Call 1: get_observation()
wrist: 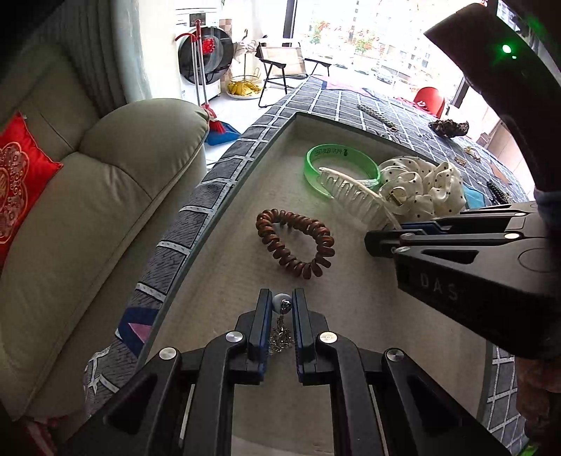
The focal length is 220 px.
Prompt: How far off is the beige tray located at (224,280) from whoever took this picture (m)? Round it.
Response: 0.13 metres

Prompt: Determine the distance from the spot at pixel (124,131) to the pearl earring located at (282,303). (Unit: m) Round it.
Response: 0.50 metres

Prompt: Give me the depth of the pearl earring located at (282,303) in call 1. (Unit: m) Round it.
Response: 0.12 metres

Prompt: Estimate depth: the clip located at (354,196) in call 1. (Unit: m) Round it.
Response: 0.15 metres

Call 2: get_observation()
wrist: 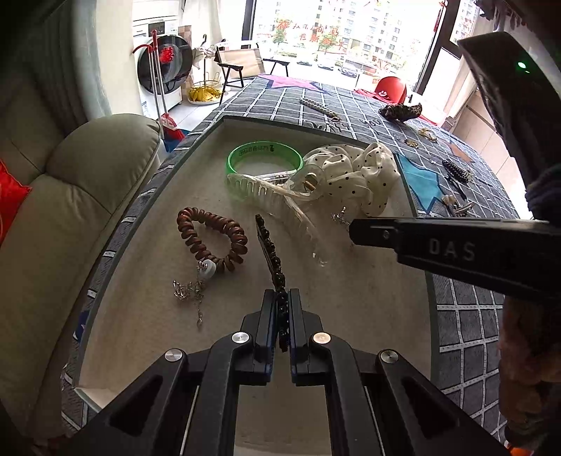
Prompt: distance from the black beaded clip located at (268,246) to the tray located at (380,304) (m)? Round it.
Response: 0.09 metres

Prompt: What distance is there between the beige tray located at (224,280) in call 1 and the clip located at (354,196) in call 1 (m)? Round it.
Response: 0.11 metres

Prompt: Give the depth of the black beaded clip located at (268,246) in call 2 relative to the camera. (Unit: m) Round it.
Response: 0.14 metres

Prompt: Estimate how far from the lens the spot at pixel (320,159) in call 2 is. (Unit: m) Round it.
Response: 0.20 metres

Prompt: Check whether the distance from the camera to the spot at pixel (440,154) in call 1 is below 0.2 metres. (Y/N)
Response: N

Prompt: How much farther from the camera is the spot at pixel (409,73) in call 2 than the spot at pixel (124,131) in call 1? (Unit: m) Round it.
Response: 1.03 metres

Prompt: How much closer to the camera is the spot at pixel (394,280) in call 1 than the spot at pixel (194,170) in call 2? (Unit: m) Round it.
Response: 0.04 metres

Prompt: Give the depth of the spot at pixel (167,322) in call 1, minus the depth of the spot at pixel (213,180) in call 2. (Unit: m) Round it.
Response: -0.10 metres

